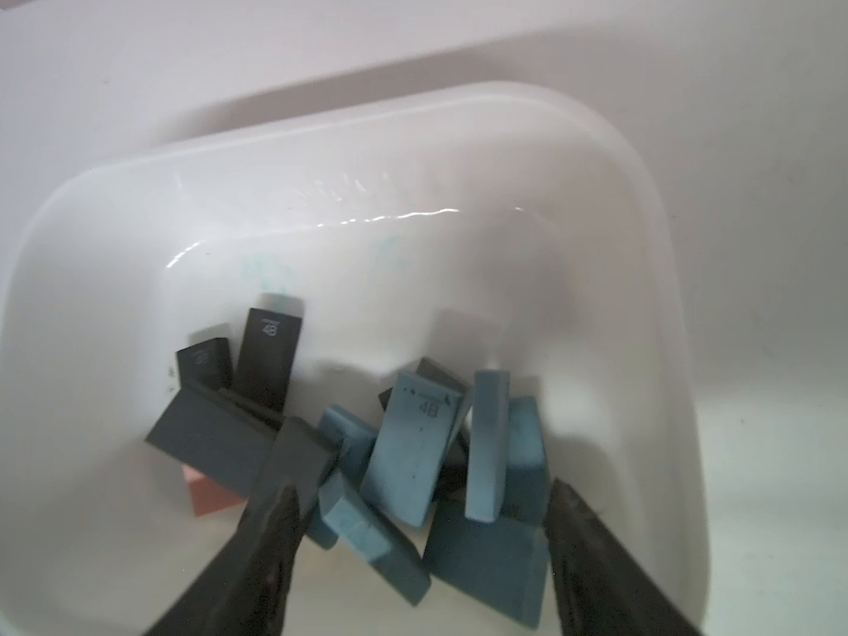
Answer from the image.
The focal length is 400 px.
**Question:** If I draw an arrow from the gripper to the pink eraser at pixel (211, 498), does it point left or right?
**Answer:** left

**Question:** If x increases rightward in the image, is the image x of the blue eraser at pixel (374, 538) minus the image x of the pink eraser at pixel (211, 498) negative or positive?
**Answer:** positive

